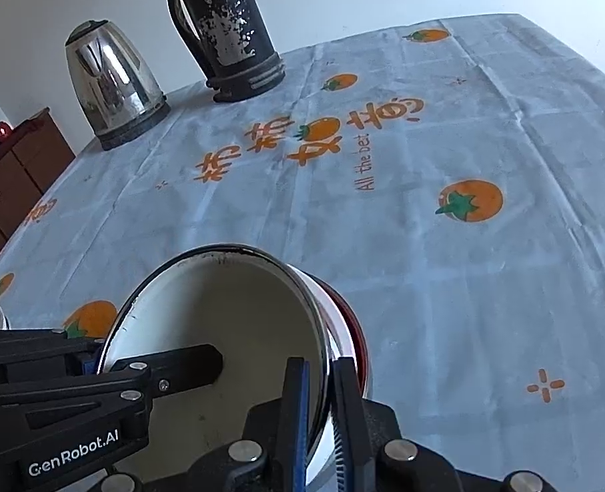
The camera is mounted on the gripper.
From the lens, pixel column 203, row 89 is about 79.6 centimeters away.
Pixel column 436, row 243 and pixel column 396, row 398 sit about 12.3 centimeters from each other.
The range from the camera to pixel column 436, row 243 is 28.6 centimeters.
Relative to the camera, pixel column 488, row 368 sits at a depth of 20.6 centimeters.
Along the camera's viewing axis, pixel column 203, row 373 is 16.4 centimeters out.
